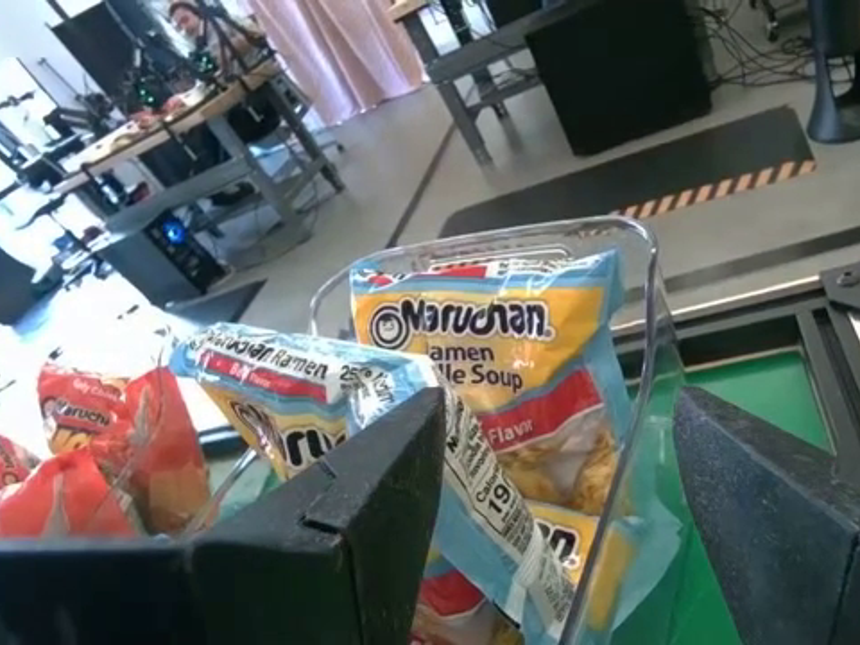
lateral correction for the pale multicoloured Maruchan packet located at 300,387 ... Left
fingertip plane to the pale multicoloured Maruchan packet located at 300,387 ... 3.9 cm
